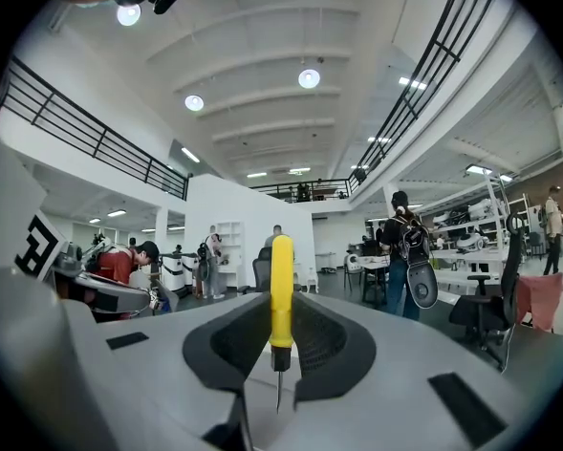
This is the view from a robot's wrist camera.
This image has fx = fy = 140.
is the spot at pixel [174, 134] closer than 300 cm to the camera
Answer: no
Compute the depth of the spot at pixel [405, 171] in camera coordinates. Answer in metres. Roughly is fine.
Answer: 2.09 m
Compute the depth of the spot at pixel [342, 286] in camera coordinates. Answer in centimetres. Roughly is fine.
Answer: 324 cm
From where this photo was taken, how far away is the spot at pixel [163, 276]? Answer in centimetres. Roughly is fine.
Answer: 260 cm
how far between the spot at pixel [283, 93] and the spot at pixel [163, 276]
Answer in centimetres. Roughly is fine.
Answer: 613 cm
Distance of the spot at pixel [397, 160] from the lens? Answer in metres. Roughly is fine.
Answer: 2.14 m
